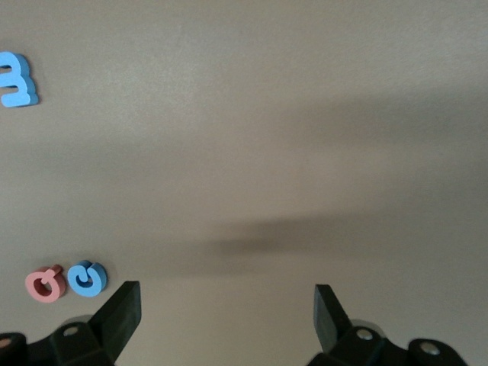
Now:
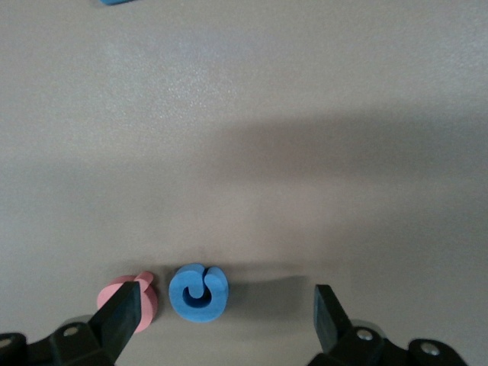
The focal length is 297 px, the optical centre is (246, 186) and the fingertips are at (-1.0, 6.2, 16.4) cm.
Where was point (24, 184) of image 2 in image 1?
out of view
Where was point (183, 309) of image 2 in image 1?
[76, 288]
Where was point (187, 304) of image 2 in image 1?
[79, 285]
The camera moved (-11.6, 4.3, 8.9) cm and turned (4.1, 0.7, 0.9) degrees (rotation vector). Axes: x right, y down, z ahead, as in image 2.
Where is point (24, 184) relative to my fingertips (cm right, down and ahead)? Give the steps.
Match in image 1: out of view, so can't triangulate
Estimated depth ≈ 16.1 cm
Right of the camera ≈ -12.2 cm
Down from the camera ≈ -0.1 cm
From the fingertips = (right, down, depth) − fingertips = (-12.2, -0.1, 16.1) − (-1.0, 6.2, 16.4) = (-11.2, -6.3, -0.3) cm
If I closed now, would that point be between the fingertips? no
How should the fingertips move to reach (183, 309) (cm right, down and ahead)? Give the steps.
Match in image 1: (76, 288)
Lens distortion: small
Corrected for the turn = (76, 288) rotated by (-4.1, -0.7, -0.9) degrees = (68, 316)
Disparity in x = 68 − 183 = -115 px
Pixels from centre = 68 − 246 = -178 px
Depth = (focal length × move right − pixels from centre × move ahead) ÷ disparity = (297 × (-11.6) − (-178) × 8.9) ÷ (-115) = (-3445.2 − (-1584.2)) ÷ (-115) = -1861 ÷ (-115) = 16.2 cm
Right of the camera = (x − centre x) × depth ÷ focal length = (183 − 246) × 16.2 ÷ 297 = -3.4 cm
Down from the camera = (y − centre y) × depth ÷ focal length = (309 − 186) × 16.2 ÷ 297 = 6.7 cm
From the fingertips = (right, down, depth) − fingertips = (-3.4, 6.7, 16.2) − (-1.0, 6.2, 16.4) = (-2.4, 0.5, -0.2) cm
If I closed now, would that point be between the fingertips? maybe
